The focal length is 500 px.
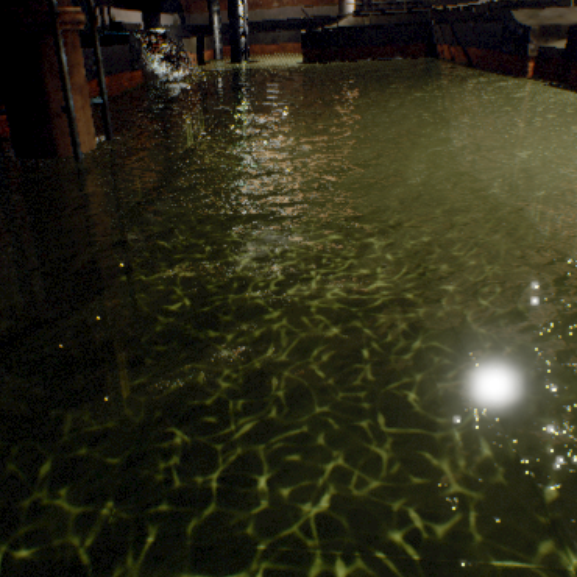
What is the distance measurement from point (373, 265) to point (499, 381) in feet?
15.4

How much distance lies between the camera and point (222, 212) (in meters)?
15.1

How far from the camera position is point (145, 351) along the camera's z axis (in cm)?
889

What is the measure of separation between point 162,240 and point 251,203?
458 cm

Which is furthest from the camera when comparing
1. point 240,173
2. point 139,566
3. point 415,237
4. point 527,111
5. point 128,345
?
point 240,173

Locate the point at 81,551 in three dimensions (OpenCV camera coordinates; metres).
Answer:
(-2.29, 2.82, 5.79)

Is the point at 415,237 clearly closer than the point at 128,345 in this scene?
No

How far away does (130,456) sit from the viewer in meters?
6.93

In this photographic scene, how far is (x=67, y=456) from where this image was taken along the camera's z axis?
6.79 m

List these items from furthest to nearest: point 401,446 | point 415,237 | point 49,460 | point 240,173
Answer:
point 240,173 → point 415,237 → point 401,446 → point 49,460

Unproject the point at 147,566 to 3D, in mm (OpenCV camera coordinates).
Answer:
(-1553, 2932, 5789)

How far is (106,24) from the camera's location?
15962 millimetres

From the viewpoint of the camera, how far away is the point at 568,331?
29.0 feet

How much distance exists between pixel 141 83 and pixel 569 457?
13.0 metres

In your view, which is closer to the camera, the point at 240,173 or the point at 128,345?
the point at 128,345

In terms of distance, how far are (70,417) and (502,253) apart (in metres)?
9.21

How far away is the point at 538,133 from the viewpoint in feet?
37.2

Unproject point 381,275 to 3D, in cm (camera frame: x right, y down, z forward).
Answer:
(210, -39, 1190)

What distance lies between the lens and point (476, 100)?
569 inches

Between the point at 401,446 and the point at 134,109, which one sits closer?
the point at 401,446

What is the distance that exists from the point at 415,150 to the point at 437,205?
5.93 m

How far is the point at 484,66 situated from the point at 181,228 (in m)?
9.57

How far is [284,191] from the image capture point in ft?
58.5
